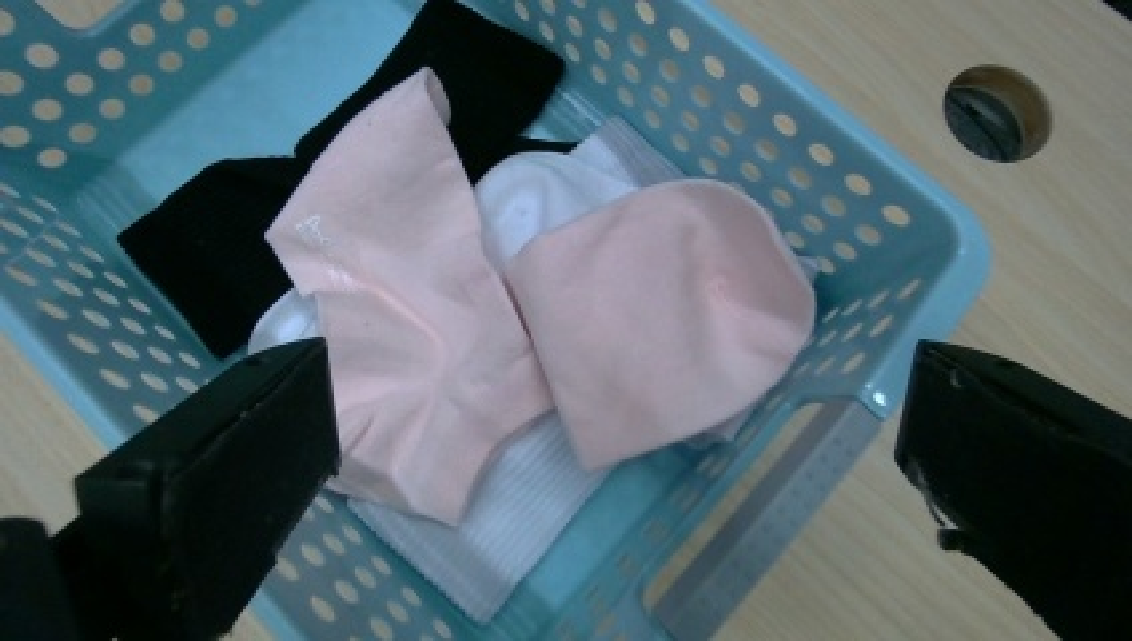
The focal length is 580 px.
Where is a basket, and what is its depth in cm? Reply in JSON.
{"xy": [922, 228], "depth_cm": 17.5}
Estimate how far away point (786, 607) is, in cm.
22.1
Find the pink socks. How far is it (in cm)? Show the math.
Pixel: (535, 308)
Opposite edges: (541, 360), (797, 260)
Size in pixels = sqrt((797 - 541)^2 + (360 - 260)^2) = 275 px
Real size ≈ 9.2 cm
Distance from the camera = focal length * real size / size in pixels = 580 * 9.2 / 275 = 19.4 cm
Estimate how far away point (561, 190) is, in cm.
22.1
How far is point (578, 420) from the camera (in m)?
0.197
